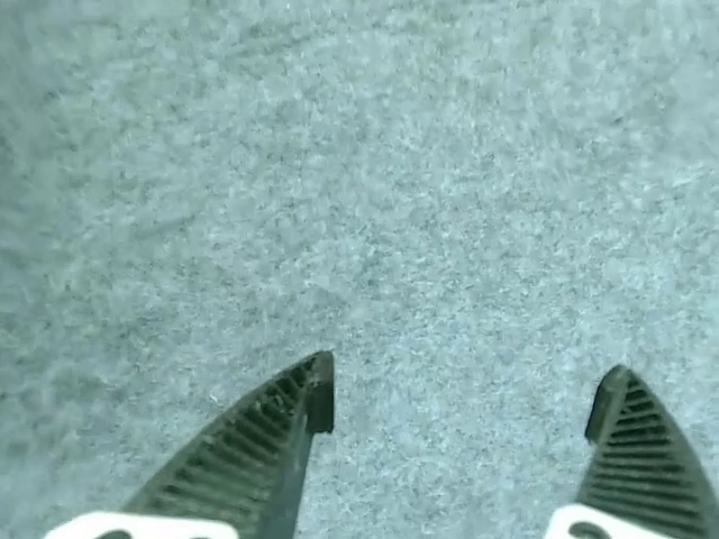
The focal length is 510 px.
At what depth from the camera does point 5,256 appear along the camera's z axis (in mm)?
200
